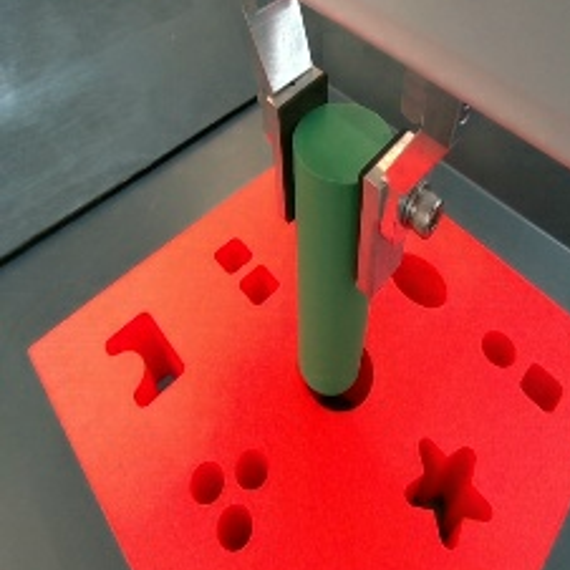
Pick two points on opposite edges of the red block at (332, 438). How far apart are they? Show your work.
Physical span ≈ 24.8 cm
Endpoints: (71, 317), (553, 541)
Apparent span = √((553 − 71)² + (541 − 317)²) = 532 px
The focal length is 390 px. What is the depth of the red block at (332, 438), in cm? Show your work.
Distance = focal length × physical span / apparent span = 390 × 24.8 / 532 = 18.2 cm
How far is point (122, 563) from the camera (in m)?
0.20
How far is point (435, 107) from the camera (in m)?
0.10
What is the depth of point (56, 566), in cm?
20.0
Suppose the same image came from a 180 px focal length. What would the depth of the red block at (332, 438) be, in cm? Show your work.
Distance = focal length × physical span / apparent span = 180 × 24.8 / 532 = 8.4 cm
